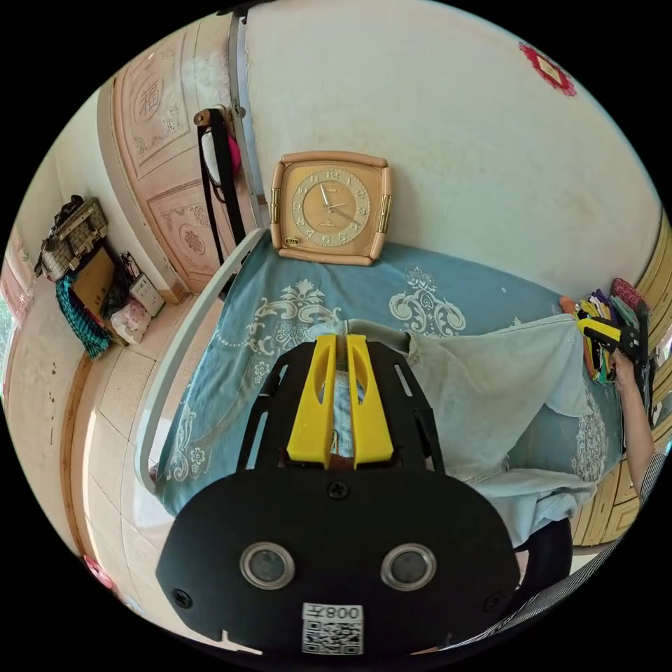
Find the difference in distance from the camera, the spot at pixel [398, 233] versus the spot at pixel [418, 318].
0.126 m
Determine whether the spot at pixel [219, 425] or the spot at pixel [457, 325] is closer to the camera.
The spot at pixel [219, 425]
How much is the distance from the spot at pixel [243, 297] to the spot at pixel [219, 425]?
0.326 m
How far off is the spot at pixel [373, 175] from whoever took this picture?
0.415 m
What is the distance between the camera and the spot at pixel [234, 234]?
0.536 m
How much distance lies between the spot at pixel [457, 325] and the spot at pixel [398, 233], point to point?
0.364 m
What's the camera depth reading for the spot at pixel [243, 297]?
0.483 m
